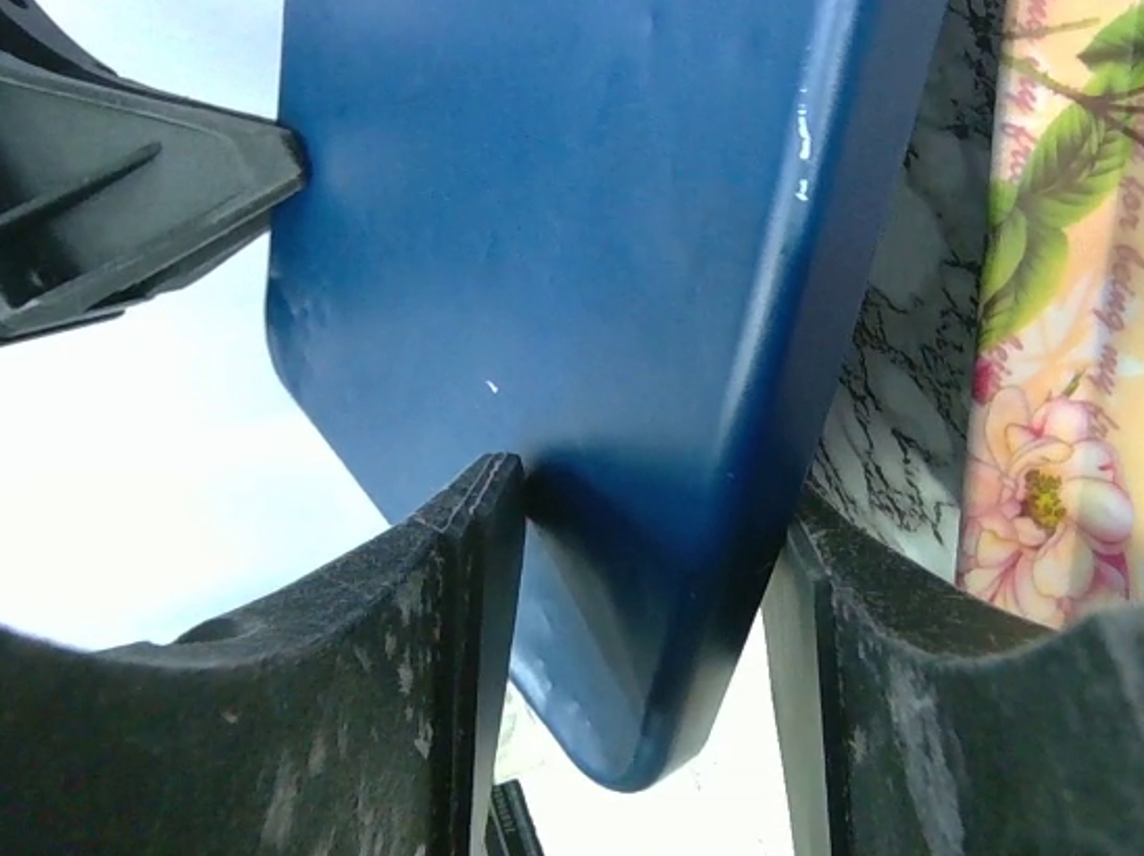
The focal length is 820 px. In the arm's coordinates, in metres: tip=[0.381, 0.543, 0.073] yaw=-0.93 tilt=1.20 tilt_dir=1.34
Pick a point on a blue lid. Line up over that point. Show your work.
Blue lid: at (599, 96)
Spot straight below the gripper: (849, 443)
Error right in the image ≈ 0.022 m, after correcting for the viewing angle (in raw pixels, the point is left of the landing spot)
Error up in the image ≈ 0.060 m
Image right, in the arm's axes = (cos(yaw), sin(yaw)) = (cos(-0.93), sin(-0.93)) = (0.598, -0.802)
Image up, in the arm's axes = (-sin(yaw), cos(yaw)) = (0.802, 0.598)
Move = error right × image right + error up × image up = 0.022 × (0.598, -0.802) + 0.060 × (0.802, 0.598) = (0.061, 0.018) m
Goal = tip + move = (0.381, 0.543) + (0.061, 0.018) = (0.442, 0.561) m
Distance to move = √(0.061² + 0.018²) = 0.064 m
Lined up before the move (within 0.02 m)? 0.064 ≥ 0.02, so no
